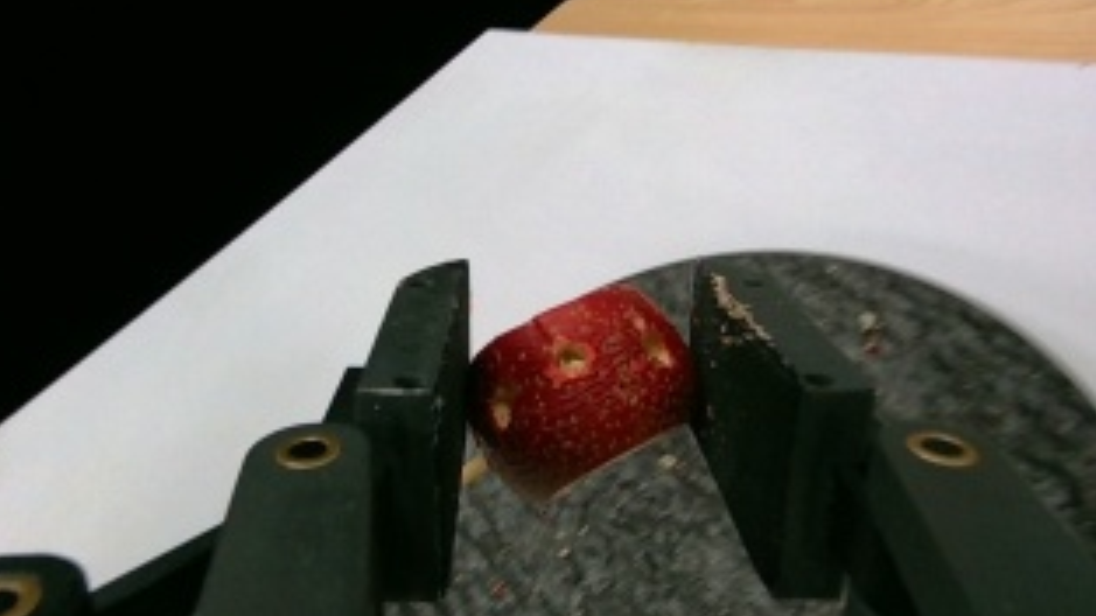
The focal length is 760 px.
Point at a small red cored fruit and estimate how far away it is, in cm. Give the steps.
Pixel: (583, 376)
Edges: (480, 442), (678, 330)
Size in the image = √((678 − 480)² + (442 − 330)²) = 227 px
True size ≈ 2.9 cm
Distance from the camera = focal length × true size ÷ size in the image = 760 × 2.9 ÷ 227 = 9.7 cm
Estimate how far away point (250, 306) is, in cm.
44.1
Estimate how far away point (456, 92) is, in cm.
52.5
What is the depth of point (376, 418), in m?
0.074
